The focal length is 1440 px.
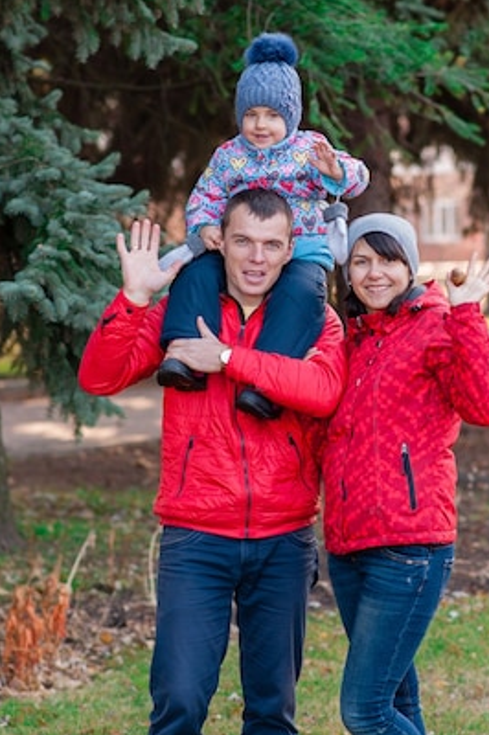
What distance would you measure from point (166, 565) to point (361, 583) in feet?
1.81

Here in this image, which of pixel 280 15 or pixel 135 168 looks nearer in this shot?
pixel 280 15

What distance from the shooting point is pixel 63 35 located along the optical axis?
9.78 metres

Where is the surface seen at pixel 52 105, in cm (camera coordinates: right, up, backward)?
(-94, 128, -713)

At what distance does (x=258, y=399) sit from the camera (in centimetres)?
392

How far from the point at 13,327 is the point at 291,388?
11.0 ft

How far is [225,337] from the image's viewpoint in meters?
4.11

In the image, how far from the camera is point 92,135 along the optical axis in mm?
6956

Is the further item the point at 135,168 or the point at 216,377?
the point at 135,168

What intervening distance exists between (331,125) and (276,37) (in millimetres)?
3339

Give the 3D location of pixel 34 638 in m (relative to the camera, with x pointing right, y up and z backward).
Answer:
(-0.93, -1.20, -6.38)

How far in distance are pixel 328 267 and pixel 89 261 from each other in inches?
83.2

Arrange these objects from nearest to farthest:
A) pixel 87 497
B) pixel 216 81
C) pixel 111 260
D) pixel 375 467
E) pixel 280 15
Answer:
pixel 375 467
pixel 111 260
pixel 280 15
pixel 216 81
pixel 87 497

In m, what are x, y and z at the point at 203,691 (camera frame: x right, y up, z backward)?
(-0.12, -0.91, -4.03)

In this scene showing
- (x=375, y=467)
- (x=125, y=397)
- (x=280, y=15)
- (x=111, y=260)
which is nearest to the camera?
(x=375, y=467)

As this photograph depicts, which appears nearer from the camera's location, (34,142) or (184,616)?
(184,616)

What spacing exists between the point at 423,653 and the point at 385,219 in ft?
11.1

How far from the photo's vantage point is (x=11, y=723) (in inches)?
232

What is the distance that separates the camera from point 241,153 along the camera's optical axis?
4.52 metres

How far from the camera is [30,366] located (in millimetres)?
7229

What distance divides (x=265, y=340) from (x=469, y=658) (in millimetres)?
3215

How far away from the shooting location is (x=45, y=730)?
580 centimetres

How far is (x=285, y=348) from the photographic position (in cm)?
402
